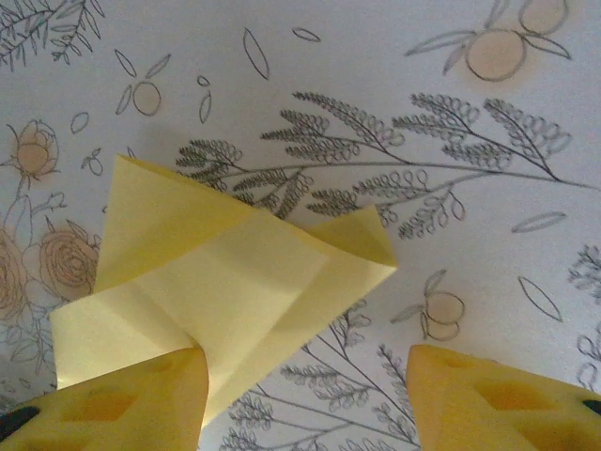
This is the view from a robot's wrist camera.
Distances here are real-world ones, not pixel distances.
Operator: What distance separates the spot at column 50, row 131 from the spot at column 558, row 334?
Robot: 15.5 centimetres
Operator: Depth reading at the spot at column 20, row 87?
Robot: 11.5 centimetres
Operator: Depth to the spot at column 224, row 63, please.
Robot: 9.5 centimetres
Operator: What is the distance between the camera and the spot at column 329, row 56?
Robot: 8.8 centimetres
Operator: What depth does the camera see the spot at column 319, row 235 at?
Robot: 9.8 centimetres
